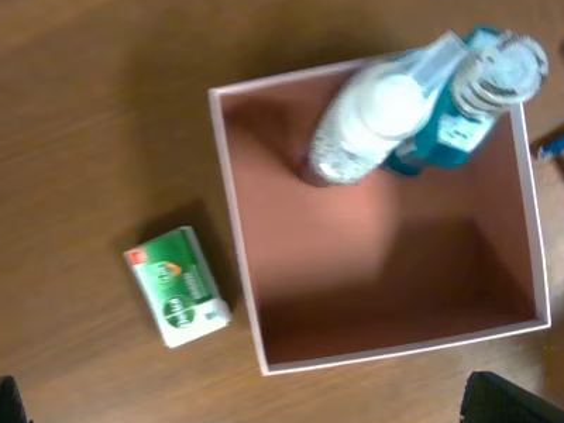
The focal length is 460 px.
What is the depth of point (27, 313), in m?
0.405
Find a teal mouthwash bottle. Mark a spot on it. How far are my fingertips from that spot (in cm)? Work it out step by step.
Where the fingertips would meet: at (246, 400), depth ≈ 9.5 cm
Teal mouthwash bottle: at (504, 69), depth ≈ 20.4 cm
Ahead = object depth − fingertip depth = 20.4 − 9.5 = 10.9 cm
Right of the fingertips ≈ 11.5 cm
Down from the fingertips ≈ -10.9 cm
Straight-line distance = √(ahead² + right² + down²) = √(10.9² + 11.5² + (-10.9)²) = 19.2 cm
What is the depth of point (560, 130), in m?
0.374
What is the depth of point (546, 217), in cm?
38.1
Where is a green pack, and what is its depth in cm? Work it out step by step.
Position in the image: (189, 309)
Edge pixels: (156, 237), (201, 336)
Size in pixels = √((201 − 156)² + (336 − 237)²) = 109 px
Real size ≈ 8.8 cm
Depth = focal length × real size ÷ size in pixels = 460 × 8.8 ÷ 109 = 37.1 cm
